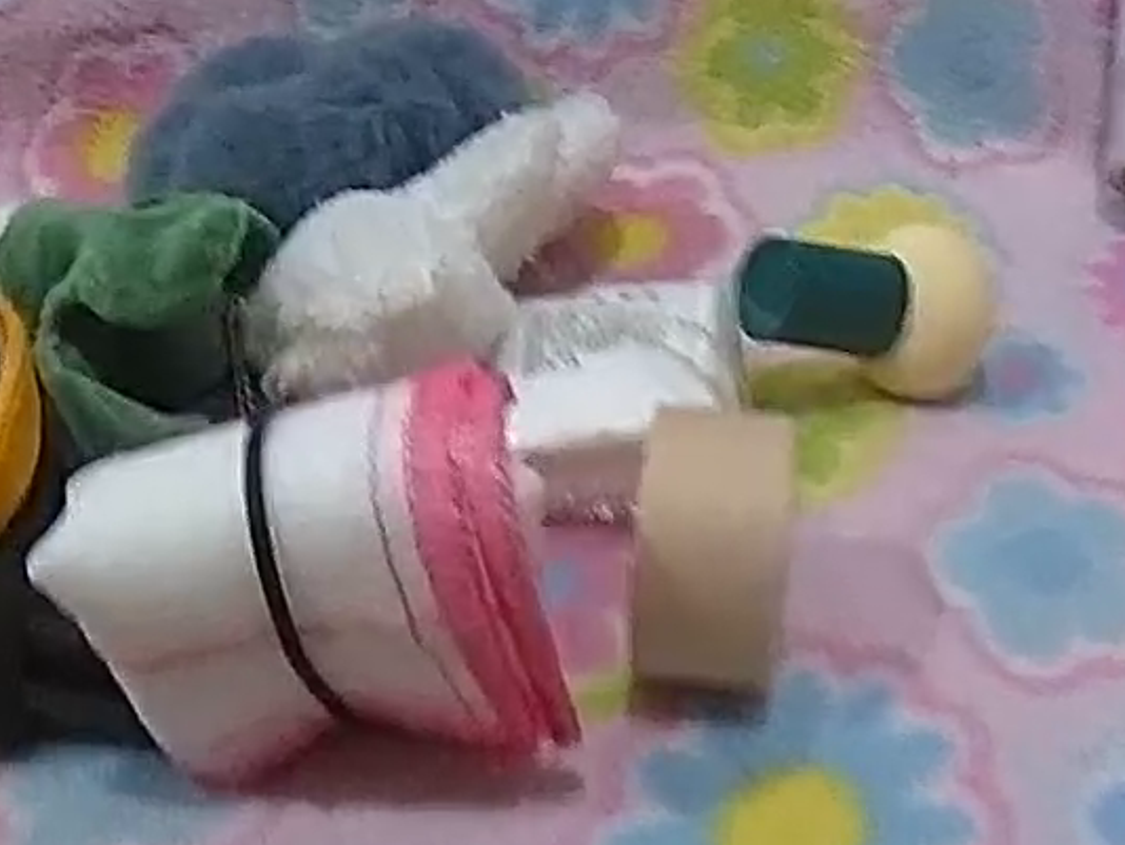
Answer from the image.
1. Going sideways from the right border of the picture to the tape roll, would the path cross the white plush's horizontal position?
no
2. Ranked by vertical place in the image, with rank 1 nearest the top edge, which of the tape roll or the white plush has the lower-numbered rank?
the white plush
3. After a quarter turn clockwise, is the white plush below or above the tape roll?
above
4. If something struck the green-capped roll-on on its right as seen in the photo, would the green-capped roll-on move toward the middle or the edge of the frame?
the middle
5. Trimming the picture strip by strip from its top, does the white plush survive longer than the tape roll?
no
